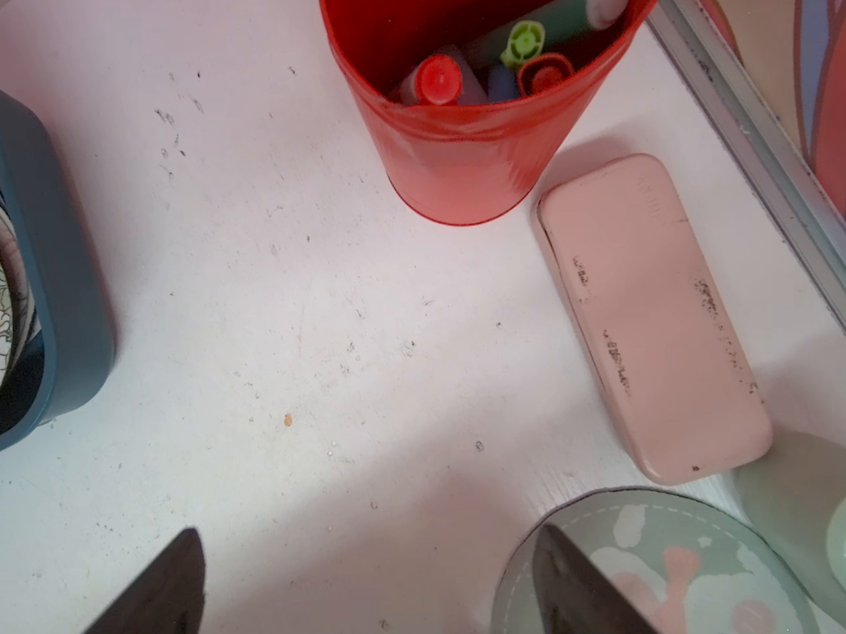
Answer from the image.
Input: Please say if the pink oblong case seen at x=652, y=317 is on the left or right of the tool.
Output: right
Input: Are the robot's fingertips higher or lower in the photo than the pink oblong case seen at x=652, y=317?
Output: lower
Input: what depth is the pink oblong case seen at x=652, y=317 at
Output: about 24.2 centimeters
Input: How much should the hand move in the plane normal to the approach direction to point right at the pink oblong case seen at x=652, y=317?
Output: 15.1 centimeters to the right / 2.8 centimeters down
